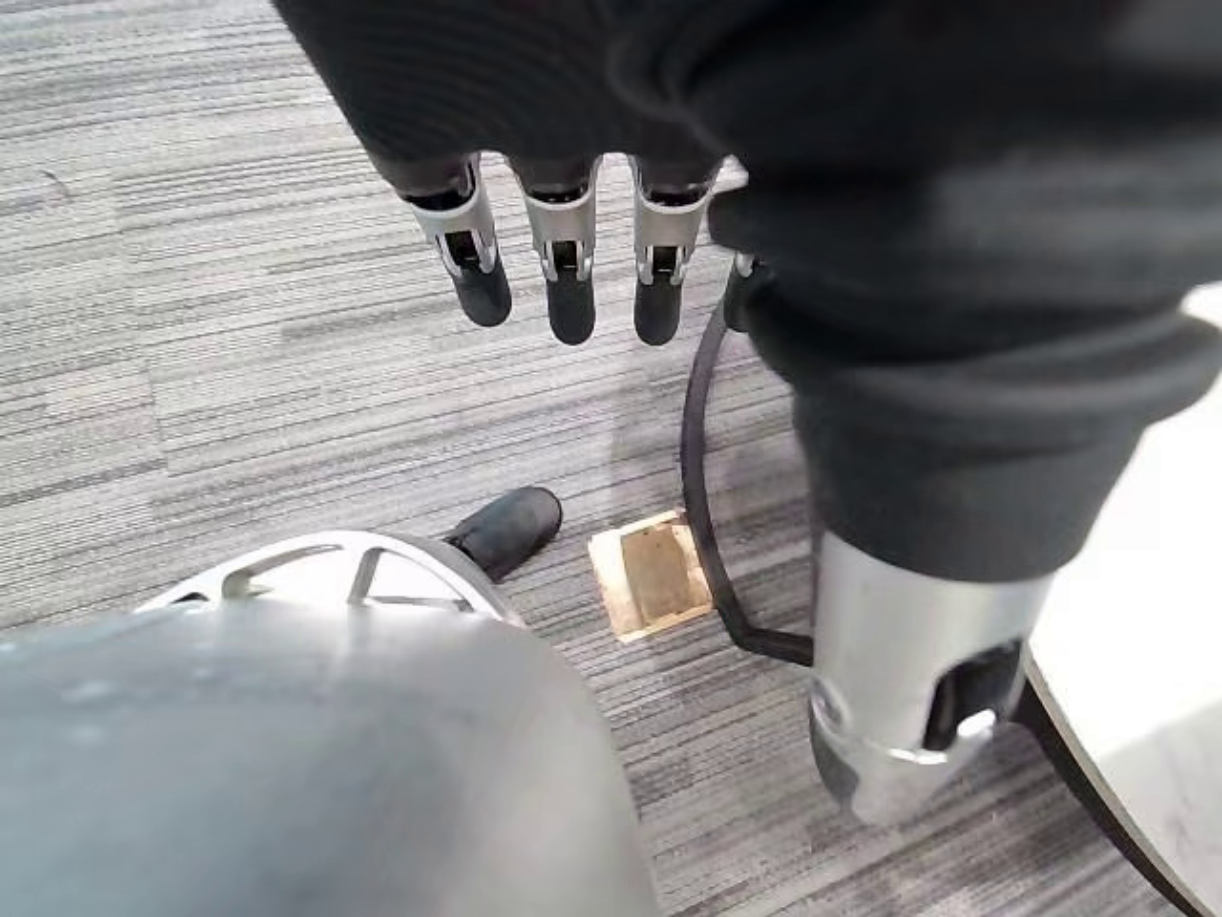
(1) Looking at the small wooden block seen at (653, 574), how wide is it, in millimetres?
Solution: Around 109 millimetres.
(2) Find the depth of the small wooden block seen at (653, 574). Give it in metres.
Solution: Around 0.599 metres.
